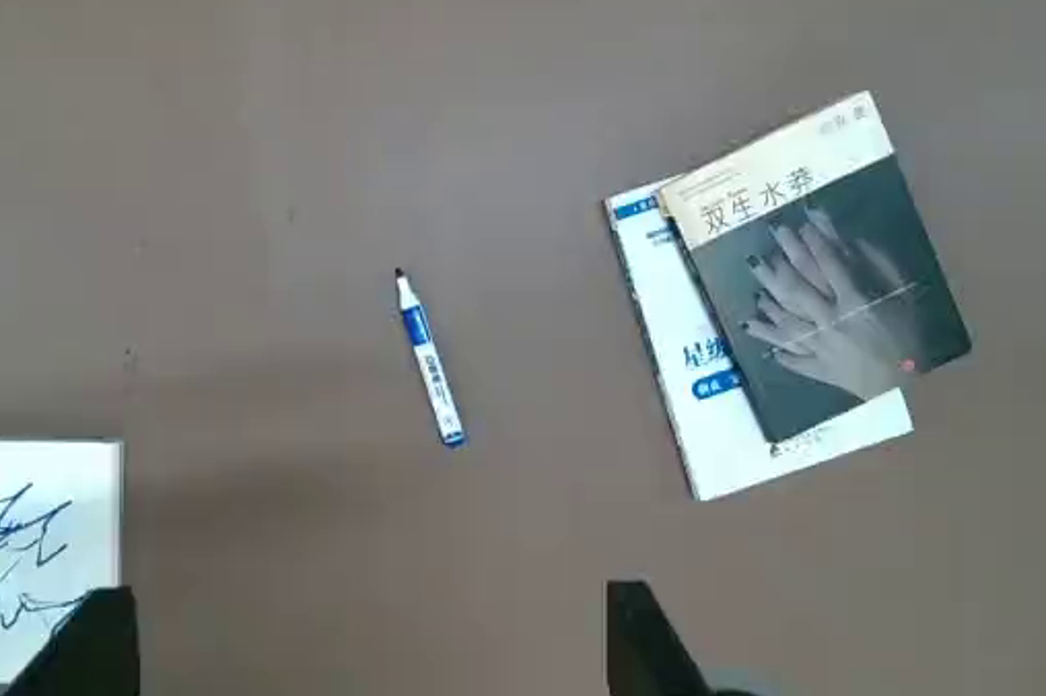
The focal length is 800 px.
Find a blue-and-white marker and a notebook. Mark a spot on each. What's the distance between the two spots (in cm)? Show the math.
Blue-and-white marker: pixel (412, 314), depth ≈ 58.2 cm
Notebook: pixel (802, 231), depth ≈ 57.4 cm
Gap in the image plane ≈ 28.8 cm
Depth gap = 58.2 - 57.4 = 0.8 cm
Distance = sqrt(gap in the image plane^2 + depth gap^2) = sqrt(28.8^2 + 0.8^2) = 28.8 cm
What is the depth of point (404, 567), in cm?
60.1
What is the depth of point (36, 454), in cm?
58.2
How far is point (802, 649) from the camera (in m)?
0.614
